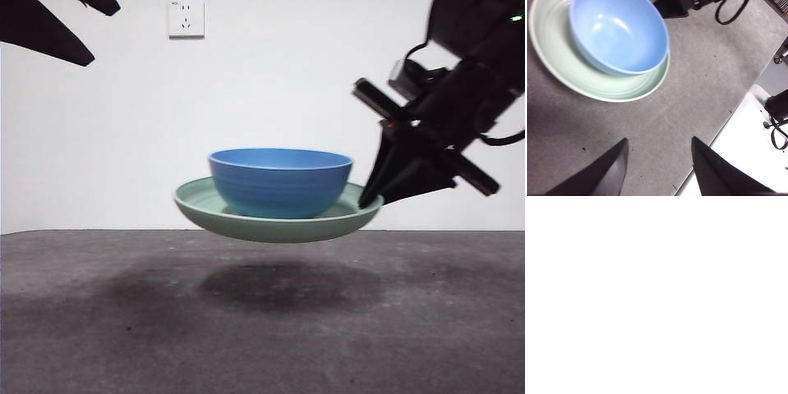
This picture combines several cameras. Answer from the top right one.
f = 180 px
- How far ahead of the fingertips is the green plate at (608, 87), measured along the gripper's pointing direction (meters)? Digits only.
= 0.201
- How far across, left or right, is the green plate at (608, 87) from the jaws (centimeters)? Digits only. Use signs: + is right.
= -9.0
